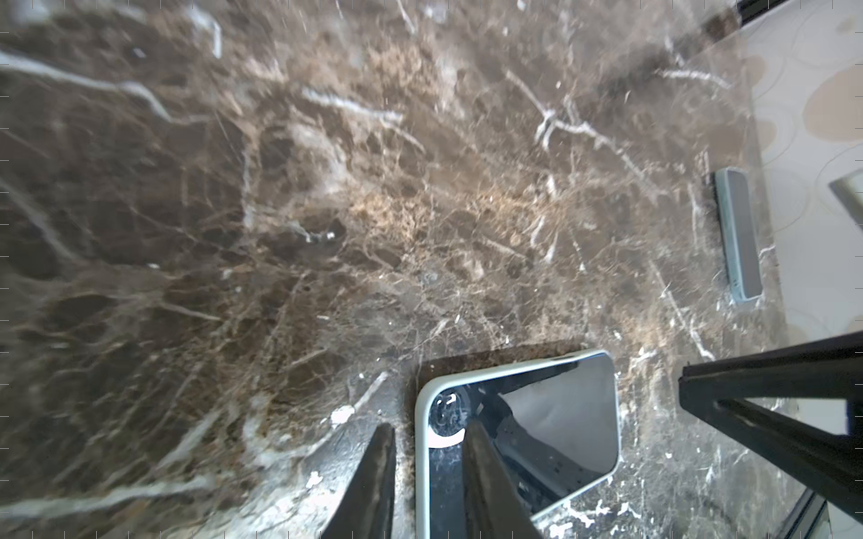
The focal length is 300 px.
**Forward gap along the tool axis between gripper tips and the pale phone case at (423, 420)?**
29 mm

